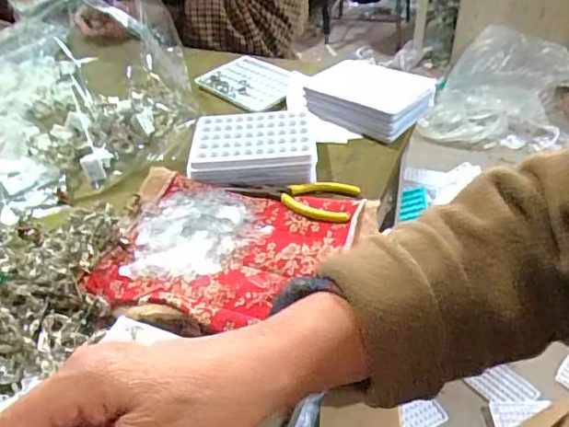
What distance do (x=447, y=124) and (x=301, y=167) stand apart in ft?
4.427

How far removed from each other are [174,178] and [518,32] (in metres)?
1.773

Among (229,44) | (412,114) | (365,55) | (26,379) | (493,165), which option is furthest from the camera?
(365,55)

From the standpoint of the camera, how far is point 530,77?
1770 mm

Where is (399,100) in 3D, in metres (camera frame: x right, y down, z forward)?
(0.147, -0.145, 0.662)

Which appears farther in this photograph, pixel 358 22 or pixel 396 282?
pixel 358 22

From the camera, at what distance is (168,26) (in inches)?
24.44

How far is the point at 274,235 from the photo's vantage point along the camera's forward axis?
17.66 inches

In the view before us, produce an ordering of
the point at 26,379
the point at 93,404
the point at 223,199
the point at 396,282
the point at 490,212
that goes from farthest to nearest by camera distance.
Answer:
the point at 223,199 → the point at 26,379 → the point at 490,212 → the point at 396,282 → the point at 93,404

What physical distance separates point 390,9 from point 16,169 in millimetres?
2503

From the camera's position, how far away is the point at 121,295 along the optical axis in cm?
40.5

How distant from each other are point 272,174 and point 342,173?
8.1 cm

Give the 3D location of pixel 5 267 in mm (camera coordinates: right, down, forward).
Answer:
(-223, 43, 412)

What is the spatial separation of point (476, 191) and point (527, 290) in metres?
0.060

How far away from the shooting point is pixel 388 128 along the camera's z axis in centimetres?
55.1

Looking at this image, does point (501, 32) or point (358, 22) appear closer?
point (501, 32)

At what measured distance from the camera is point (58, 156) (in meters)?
0.559

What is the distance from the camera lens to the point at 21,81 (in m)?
0.671

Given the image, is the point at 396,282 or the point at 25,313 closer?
the point at 396,282

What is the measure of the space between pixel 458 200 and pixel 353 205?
0.554ft

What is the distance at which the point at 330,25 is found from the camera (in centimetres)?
241.1

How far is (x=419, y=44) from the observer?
7.303 ft

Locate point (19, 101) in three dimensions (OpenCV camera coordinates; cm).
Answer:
(-32.9, -13.9, 63.9)
